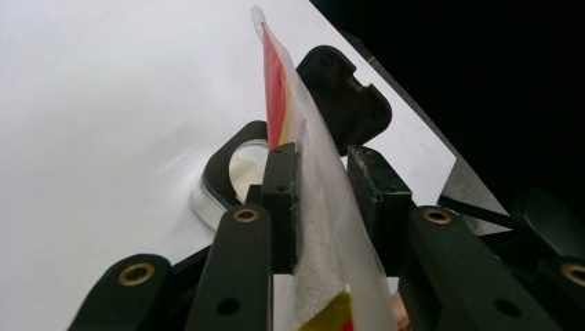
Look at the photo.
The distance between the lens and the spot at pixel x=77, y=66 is 10.7 inches.
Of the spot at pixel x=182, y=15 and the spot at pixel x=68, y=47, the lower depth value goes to the spot at pixel x=68, y=47.
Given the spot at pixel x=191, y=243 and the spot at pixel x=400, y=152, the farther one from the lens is the spot at pixel x=400, y=152.
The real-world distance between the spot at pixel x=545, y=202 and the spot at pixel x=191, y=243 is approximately 17.0 inches.
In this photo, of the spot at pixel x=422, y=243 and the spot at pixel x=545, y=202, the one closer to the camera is the spot at pixel x=422, y=243.
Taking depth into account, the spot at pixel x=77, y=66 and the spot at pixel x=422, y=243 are 12.7 inches apart.
